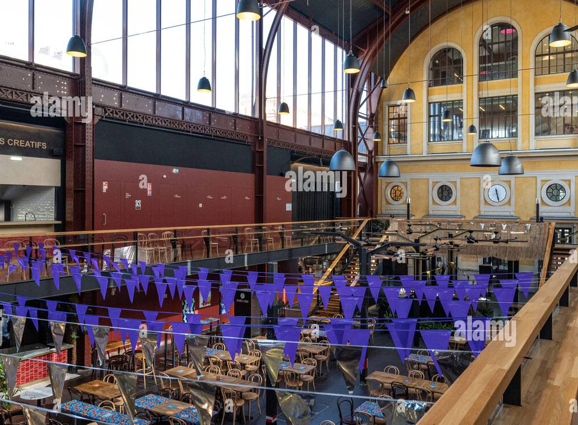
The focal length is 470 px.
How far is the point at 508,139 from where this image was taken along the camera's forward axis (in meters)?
21.7

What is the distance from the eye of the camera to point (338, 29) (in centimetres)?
2089

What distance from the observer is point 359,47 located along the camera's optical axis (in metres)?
22.4

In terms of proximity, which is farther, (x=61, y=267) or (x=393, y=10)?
(x=393, y=10)

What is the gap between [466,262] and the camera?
864 inches

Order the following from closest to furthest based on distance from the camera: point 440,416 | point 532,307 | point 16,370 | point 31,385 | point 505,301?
point 440,416 → point 532,307 → point 16,370 → point 505,301 → point 31,385

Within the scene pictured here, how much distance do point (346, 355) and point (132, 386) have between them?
2.51 metres

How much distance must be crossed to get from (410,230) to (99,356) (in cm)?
1134

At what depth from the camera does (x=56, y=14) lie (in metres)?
11.2

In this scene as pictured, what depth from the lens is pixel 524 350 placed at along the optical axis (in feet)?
5.77

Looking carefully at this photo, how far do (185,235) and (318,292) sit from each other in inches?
236

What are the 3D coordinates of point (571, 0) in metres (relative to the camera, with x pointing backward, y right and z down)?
(-19.88, 12.35, -9.24)

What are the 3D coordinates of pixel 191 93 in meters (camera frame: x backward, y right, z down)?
(-14.61, -2.96, -3.65)

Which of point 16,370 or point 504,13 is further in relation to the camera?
point 504,13

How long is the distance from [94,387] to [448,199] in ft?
61.4

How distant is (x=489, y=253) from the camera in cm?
1277

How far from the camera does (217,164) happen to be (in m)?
15.6

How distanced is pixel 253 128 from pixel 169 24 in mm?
4504

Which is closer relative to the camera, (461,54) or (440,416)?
(440,416)

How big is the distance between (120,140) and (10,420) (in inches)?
274

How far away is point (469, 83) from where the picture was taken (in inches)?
885

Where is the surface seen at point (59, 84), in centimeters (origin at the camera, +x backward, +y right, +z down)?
(-1111, -525, -293)

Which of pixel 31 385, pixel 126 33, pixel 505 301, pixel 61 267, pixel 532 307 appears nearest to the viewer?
pixel 532 307
